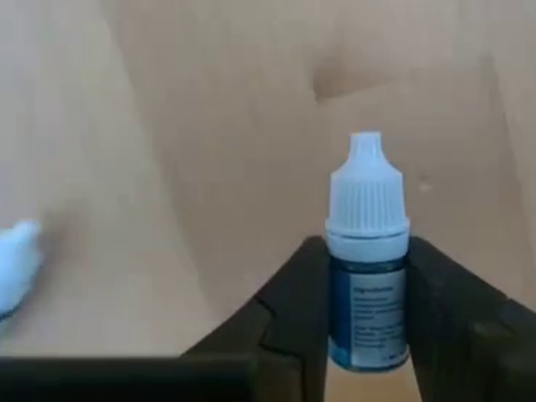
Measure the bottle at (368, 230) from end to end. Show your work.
Actual span ≈ 4.7 cm
Opposite edges: (368, 132), (368, 370)
Span in the image = 370 - 132 = 238 px
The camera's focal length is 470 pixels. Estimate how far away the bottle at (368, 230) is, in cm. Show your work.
Distance from the camera = focal length × actual span / span in the image = 470 × 4.7 / 238 = 9.3 cm
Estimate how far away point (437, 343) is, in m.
0.078
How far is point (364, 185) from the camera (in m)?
0.091
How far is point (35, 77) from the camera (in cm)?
12.5
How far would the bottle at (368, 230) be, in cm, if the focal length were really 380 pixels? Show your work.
Distance from the camera = focal length × actual span / span in the image = 380 × 4.7 / 238 = 7.5 cm
